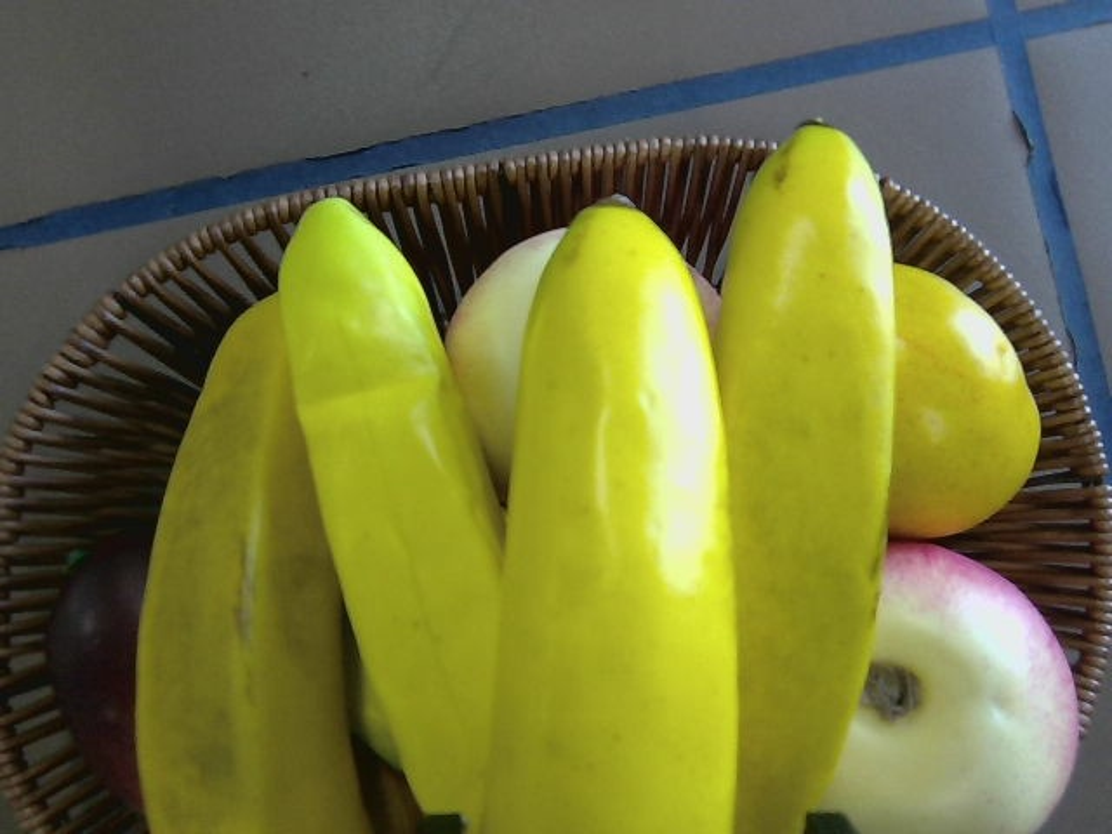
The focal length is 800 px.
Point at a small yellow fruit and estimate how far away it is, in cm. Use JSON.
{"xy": [965, 409], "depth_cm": 18.5}
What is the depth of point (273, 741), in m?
0.161
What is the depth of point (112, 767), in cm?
20.3
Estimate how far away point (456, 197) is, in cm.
22.1
